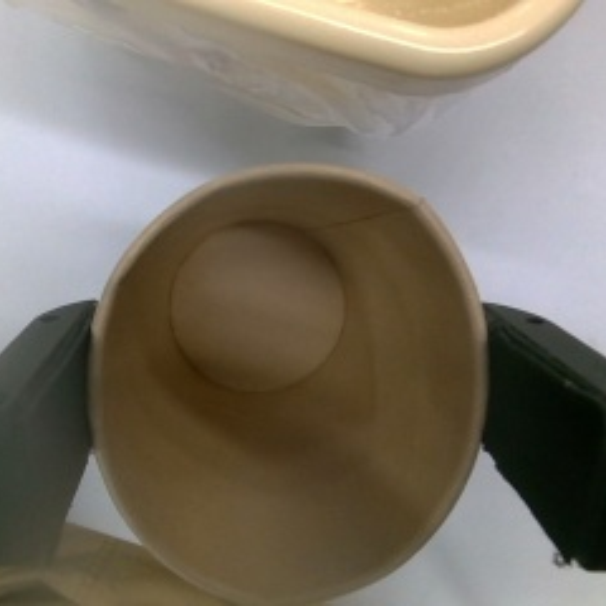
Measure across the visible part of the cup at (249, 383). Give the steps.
True span ≈ 6.2 cm
Endpoints: (89, 383), (486, 383)
Span in pixels = 486 - 89 = 397 px
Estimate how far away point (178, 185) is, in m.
0.254
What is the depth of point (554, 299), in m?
0.258
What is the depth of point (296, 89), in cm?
15.4
